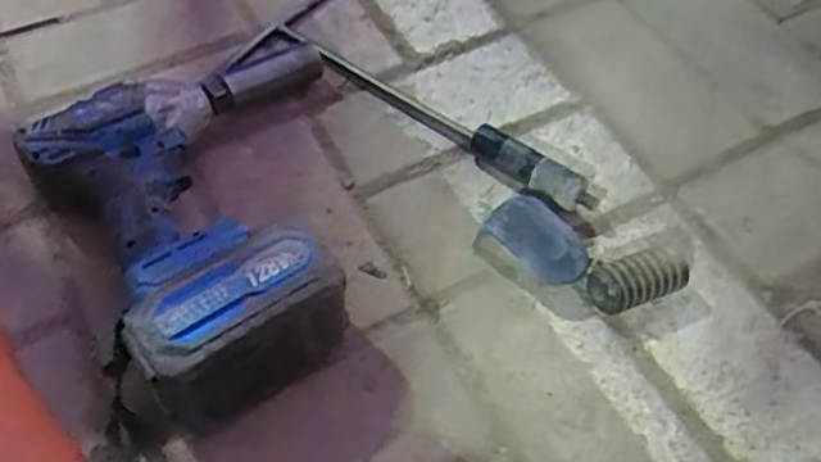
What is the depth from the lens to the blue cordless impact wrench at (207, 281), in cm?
48.3
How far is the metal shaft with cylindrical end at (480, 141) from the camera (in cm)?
56.6
